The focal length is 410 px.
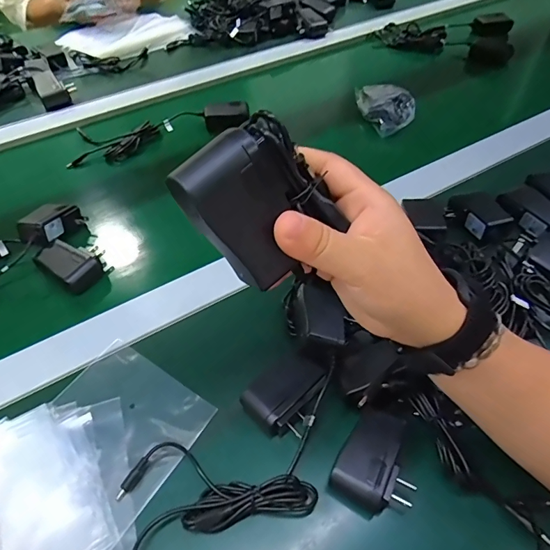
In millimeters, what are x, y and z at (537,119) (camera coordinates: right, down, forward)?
(611, -363, 963)

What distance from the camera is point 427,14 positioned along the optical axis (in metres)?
1.591

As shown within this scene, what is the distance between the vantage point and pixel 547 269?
42.0 cm

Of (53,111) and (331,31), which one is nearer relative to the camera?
(53,111)

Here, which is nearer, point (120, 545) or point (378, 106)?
point (120, 545)

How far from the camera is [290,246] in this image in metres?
0.198

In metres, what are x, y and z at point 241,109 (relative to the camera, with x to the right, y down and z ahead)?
(-0.056, -0.275, 0.686)

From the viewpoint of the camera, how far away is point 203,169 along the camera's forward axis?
179 mm

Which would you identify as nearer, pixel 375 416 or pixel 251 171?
pixel 251 171

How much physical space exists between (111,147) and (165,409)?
0.442 meters

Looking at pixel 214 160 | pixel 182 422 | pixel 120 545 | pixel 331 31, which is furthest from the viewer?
pixel 331 31

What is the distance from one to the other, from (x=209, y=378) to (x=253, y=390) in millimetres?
125

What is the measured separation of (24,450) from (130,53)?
0.741m

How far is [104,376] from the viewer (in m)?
0.393

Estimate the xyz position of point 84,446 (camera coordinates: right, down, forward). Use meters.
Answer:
(-0.163, 0.147, 0.354)

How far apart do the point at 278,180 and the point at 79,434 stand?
30.0 centimetres

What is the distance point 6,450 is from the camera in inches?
13.62

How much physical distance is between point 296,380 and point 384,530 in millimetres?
139

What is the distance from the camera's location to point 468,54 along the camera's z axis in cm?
83.7

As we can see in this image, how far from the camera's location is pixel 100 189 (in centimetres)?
64.8

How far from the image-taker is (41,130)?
2.390 feet

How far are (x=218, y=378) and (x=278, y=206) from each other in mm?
317

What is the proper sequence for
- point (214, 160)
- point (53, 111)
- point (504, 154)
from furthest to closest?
point (504, 154) → point (53, 111) → point (214, 160)
